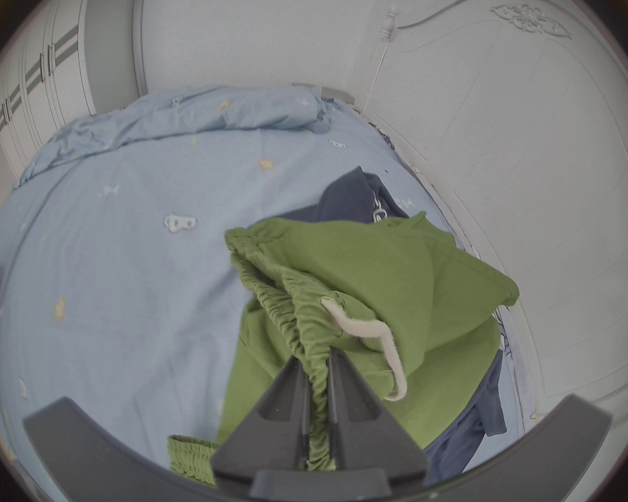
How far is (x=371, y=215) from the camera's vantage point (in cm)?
25.4

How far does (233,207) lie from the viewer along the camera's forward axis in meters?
0.260

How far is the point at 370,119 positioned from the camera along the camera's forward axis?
0.712 m

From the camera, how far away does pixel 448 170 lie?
0.387 meters

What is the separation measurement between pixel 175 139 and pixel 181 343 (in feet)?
1.613

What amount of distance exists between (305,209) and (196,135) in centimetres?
39.3

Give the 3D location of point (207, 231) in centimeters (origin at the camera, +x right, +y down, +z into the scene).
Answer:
(-14.5, -2.7, 22.7)

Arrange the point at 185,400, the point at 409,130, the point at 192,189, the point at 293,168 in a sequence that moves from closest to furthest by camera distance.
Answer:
the point at 185,400
the point at 192,189
the point at 293,168
the point at 409,130

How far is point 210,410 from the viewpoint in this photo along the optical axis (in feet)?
0.392

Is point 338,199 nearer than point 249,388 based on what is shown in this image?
No

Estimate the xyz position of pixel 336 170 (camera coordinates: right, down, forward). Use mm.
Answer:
(49, -171, 371)

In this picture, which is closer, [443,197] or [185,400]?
[185,400]

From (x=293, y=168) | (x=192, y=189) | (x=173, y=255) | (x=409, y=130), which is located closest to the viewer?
(x=173, y=255)

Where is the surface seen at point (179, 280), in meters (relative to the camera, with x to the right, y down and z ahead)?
(-0.158, 0.034, 0.183)

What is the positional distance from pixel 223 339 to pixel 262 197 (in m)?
0.214

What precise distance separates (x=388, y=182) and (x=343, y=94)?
1105mm

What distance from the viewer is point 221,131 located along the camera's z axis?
1.332 feet

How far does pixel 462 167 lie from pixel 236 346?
0.558 m

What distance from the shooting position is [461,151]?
33.8cm

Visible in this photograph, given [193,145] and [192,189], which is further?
[193,145]

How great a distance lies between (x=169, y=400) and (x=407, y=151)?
778mm

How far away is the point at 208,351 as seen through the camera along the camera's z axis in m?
0.151

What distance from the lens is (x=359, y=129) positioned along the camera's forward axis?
558mm
